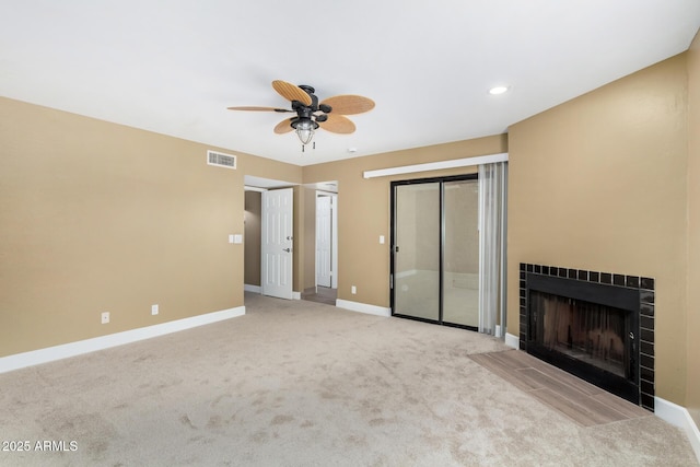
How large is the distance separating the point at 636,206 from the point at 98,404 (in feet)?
14.3

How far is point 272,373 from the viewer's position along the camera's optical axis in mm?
2918

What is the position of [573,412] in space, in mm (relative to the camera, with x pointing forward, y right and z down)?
(2314, 1621, 1300)

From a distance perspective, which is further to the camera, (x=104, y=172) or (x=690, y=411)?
(x=104, y=172)

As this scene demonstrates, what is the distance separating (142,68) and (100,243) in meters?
2.13

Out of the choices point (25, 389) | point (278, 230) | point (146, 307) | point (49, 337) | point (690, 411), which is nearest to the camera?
point (690, 411)

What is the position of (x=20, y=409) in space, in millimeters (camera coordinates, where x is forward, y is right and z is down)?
(2330, -2406, 1285)

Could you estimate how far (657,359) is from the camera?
2320 mm

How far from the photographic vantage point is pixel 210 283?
4.60 meters

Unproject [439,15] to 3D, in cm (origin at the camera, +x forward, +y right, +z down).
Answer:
(180, 50, -123)

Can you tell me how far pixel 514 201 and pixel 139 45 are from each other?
3.71 meters

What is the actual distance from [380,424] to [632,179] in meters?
2.65

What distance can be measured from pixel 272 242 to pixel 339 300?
1.79 meters

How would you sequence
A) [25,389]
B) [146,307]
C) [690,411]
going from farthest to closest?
[146,307] → [25,389] → [690,411]

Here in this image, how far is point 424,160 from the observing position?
461 centimetres

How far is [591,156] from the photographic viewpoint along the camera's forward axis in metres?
2.78

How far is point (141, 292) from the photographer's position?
3865 millimetres

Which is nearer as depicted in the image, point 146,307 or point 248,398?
point 248,398

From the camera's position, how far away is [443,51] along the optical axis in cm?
217

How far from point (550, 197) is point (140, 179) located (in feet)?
15.1

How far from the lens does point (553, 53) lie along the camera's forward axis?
2178 millimetres

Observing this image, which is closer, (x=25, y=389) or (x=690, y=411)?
(x=690, y=411)

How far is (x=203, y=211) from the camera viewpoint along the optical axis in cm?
451
